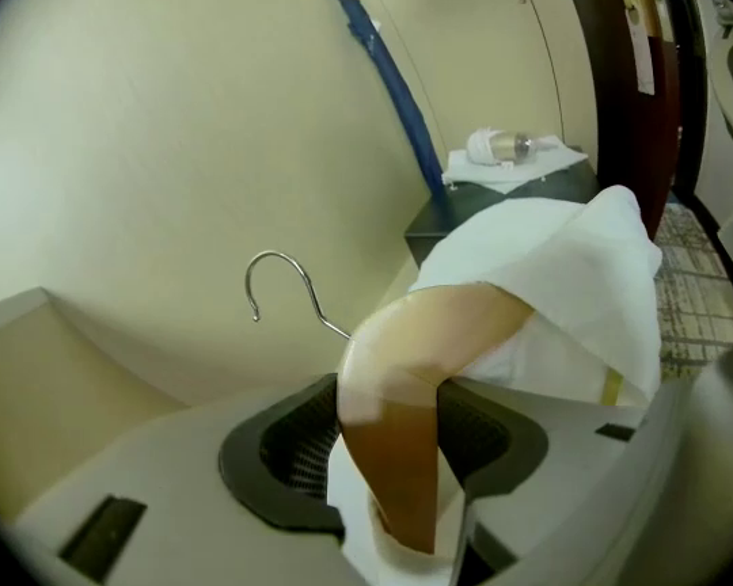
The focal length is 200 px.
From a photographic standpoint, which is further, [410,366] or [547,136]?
[547,136]

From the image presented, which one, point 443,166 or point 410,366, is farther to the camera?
point 443,166

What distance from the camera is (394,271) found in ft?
1.921

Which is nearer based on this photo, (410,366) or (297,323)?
(410,366)

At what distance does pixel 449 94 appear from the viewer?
0.392 meters

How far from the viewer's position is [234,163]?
0.272 meters

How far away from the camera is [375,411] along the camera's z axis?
8.6 centimetres

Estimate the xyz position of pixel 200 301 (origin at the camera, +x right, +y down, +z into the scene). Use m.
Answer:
(-0.273, 0.019, 0.291)

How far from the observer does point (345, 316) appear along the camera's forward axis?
20.17 inches

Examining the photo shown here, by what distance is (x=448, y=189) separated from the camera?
0.435 meters

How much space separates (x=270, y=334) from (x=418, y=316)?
0.377m

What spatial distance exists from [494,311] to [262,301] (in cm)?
37.9

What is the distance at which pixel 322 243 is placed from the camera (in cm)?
42.4

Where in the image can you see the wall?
(156, 132)

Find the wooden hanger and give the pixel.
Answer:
(401, 391)

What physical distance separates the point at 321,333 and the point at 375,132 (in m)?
0.518

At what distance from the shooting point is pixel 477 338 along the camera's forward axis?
85 mm

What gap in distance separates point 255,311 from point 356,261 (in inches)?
9.87

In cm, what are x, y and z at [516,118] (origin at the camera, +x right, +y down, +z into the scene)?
(38.7, -45.3, 34.3)
